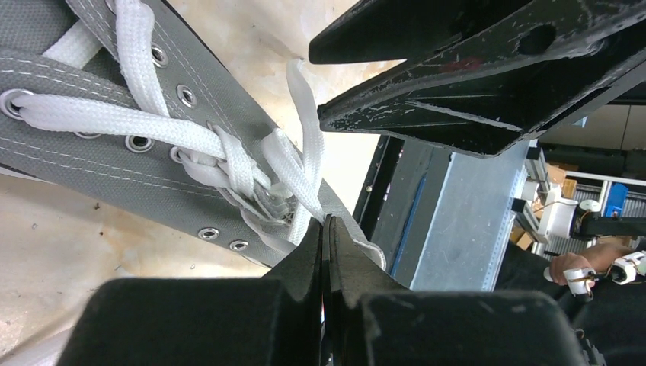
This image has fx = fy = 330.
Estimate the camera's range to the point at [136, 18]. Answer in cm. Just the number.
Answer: 10.0
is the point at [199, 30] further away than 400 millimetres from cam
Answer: no
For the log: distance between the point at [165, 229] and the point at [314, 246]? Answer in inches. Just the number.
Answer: 4.2
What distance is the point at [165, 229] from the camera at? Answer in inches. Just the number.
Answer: 6.8
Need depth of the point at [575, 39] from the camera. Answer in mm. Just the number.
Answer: 84
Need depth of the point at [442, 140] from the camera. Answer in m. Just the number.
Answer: 0.145
